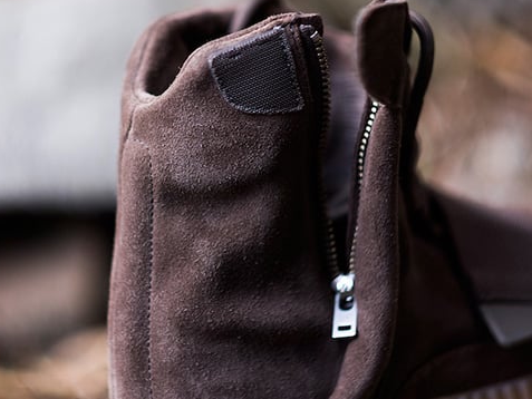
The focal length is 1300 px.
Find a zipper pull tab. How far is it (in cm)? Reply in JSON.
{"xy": [344, 307], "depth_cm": 54.3}
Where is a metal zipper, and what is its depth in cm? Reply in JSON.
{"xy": [332, 245], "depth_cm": 54.6}
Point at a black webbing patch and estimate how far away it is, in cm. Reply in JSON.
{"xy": [259, 75], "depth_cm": 50.0}
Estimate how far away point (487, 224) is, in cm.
63.3
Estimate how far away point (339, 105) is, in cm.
62.6
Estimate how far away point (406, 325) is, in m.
0.562
